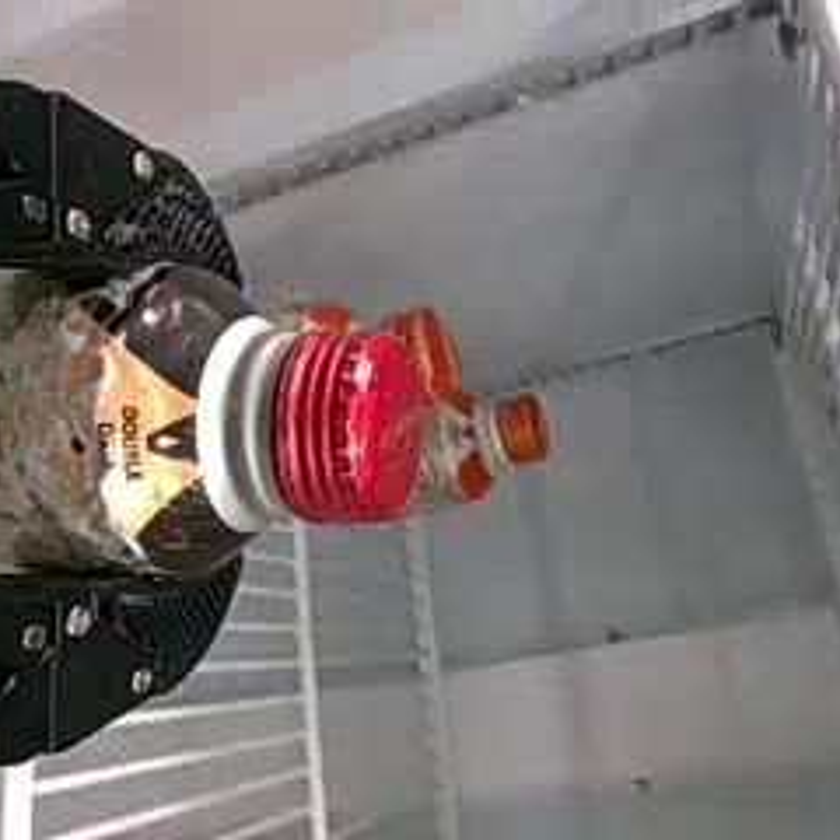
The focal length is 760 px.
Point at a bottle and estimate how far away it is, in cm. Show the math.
Position in the image: (96, 428)
Edges: (140, 271), (140, 572)
Size in pixels = 572 − 271 = 301 px
Real size ≈ 5.4 cm
Depth = focal length × real size ÷ size in pixels = 760 × 5.4 ÷ 301 = 13.6 cm
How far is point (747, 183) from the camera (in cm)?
35.6
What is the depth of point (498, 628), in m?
0.538
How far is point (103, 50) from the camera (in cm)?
24.4
